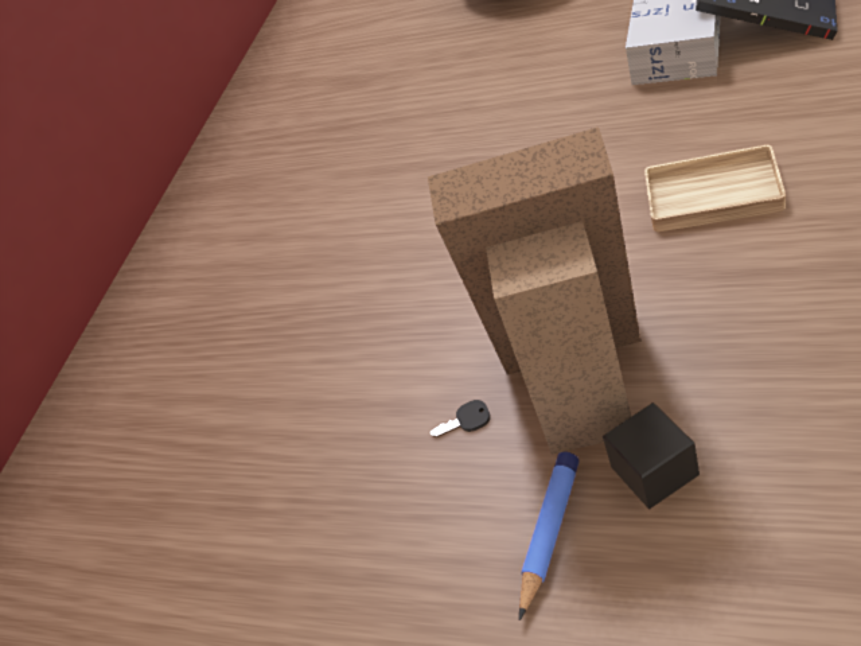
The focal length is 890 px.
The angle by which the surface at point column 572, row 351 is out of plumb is 0°.
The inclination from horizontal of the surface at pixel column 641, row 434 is 0°.
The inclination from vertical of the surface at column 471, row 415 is 90°.
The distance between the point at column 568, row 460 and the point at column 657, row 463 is 67 mm.
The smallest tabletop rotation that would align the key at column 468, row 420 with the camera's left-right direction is 17°.
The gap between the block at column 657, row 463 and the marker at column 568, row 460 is 20 mm.
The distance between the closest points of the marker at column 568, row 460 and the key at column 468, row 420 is 64 mm.
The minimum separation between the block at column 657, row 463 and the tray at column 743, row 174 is 193 mm.
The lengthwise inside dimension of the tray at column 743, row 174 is 97 mm.
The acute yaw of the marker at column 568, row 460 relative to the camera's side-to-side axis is 69°.
